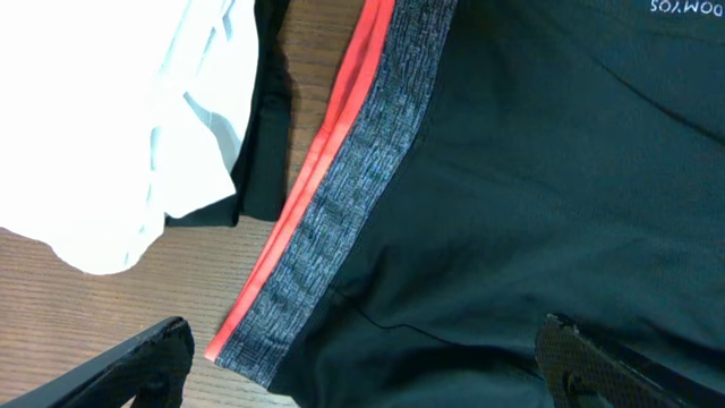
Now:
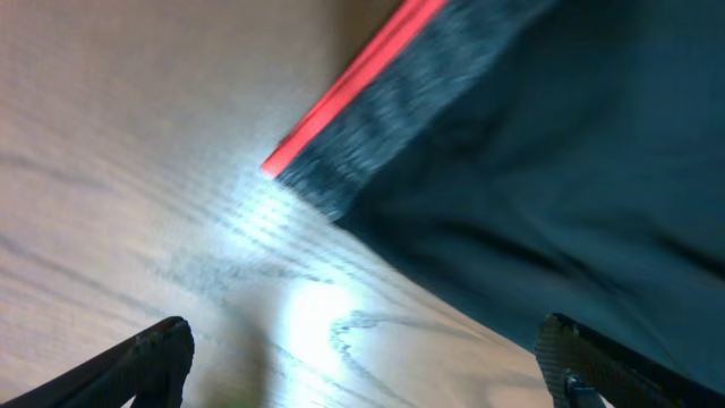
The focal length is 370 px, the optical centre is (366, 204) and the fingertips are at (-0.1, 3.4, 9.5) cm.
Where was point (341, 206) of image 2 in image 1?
[269, 375]
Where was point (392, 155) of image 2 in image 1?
[303, 322]
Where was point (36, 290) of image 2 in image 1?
out of view
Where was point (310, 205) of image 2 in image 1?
[245, 378]
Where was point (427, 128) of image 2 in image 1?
[324, 295]
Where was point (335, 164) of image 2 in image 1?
[260, 340]
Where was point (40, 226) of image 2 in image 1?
out of view
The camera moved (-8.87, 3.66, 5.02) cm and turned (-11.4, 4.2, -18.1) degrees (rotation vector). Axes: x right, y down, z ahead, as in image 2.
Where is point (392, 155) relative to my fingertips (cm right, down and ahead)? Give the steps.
Same point in image 1: (303, 322)
Lens distortion: small
Corrected for the turn = (303, 322) rotated by (11.4, -4.2, 18.1) degrees = (256, 219)
Disparity in x = 256 - 392 = -136 px
Pixels from centre = 256 - 366 = -110 px
Depth = (focal length × move right - pixels from centre × move ahead) / disparity = (370 × (-8.87) - (-110) × 5.02) / (-136) = (-3281.9 - (-552.2)) / (-136) = -2729.7 / (-136) = 20.1 cm
Right of the camera = (x - centre x) × depth / focal length = (392 - 366) × 20.1 / 370 = 1.4 cm
Down from the camera = (y - centre y) × depth / focal length = (155 - 204) × 20.1 / 370 = -2.7 cm
Offset = (right, down, depth) - fingertips = (1.4, -2.7, 20.1) - (-0.1, 3.4, 9.5) = (1.5, -6.1, 10.6) cm
Would the fingertips close on that exact spot? no
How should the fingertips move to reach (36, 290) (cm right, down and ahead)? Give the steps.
Same point in image 1: out of view, so can't triangulate
Estimated depth ≈ 23.2 cm
Right of the camera ≈ -21.0 cm
Down from the camera ≈ 5.5 cm
Offset = (right, down, depth) - fingertips = (-21.0, 5.5, 23.2) - (-0.1, 3.4, 9.5) = (-20.9, 2.1, 13.7) cm
Would the fingertips close on that exact spot? no
